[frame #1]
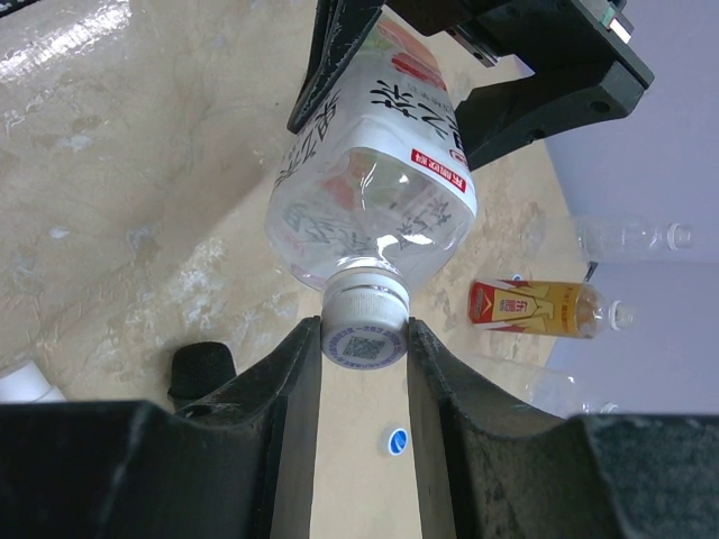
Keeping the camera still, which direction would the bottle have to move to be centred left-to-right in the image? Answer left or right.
left
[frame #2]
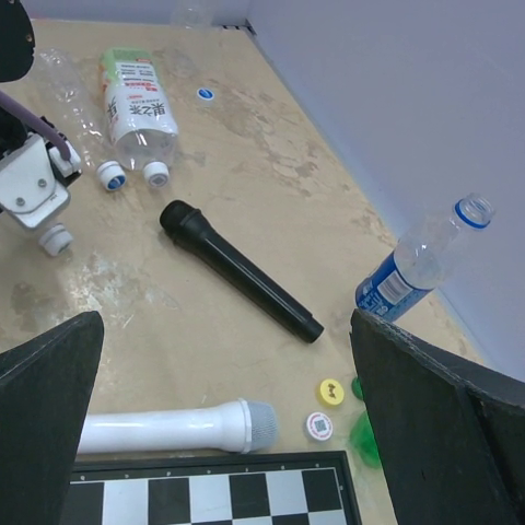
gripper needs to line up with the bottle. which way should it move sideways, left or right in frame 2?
right
